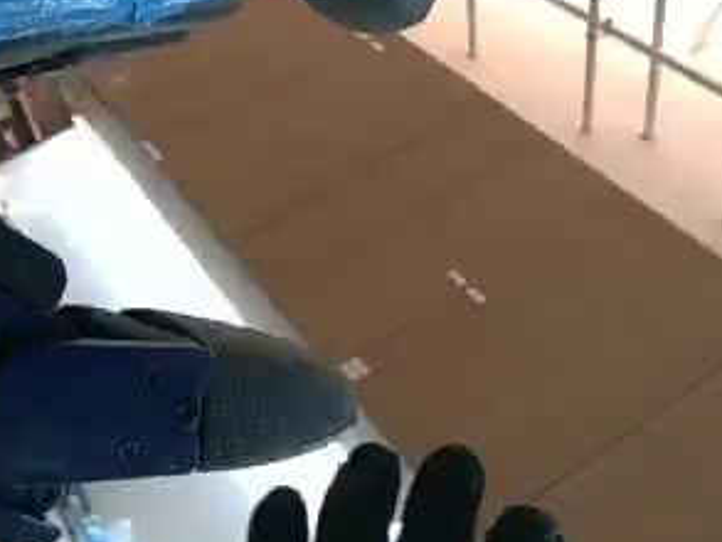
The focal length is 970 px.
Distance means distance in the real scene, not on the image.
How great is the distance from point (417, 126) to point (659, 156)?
80.6cm

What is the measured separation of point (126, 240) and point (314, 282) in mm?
836

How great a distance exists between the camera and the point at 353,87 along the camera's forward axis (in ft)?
9.37

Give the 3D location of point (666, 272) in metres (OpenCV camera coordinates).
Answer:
(0.673, -0.003, 2.251)

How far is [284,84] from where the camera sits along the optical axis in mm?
2919

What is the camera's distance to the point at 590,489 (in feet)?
6.38

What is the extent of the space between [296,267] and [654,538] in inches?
39.96

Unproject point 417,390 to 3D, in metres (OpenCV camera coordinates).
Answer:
(0.116, 0.254, 2.146)

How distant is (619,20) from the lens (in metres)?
3.27

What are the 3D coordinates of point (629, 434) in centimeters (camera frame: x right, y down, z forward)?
(52.0, 31.7, 200.4)

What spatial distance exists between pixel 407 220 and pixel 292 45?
2.934 ft

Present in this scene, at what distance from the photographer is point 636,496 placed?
6.301ft

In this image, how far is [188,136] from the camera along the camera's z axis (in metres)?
2.82

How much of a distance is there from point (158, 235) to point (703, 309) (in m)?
1.54

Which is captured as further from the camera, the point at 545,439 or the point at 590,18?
the point at 590,18

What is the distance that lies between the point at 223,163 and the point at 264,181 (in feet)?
0.51

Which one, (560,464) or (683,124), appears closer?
(560,464)

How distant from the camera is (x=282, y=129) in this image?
2778mm

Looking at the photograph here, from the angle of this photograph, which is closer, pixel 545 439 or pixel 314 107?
pixel 545 439

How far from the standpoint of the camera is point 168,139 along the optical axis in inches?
111.40

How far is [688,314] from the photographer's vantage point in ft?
7.12
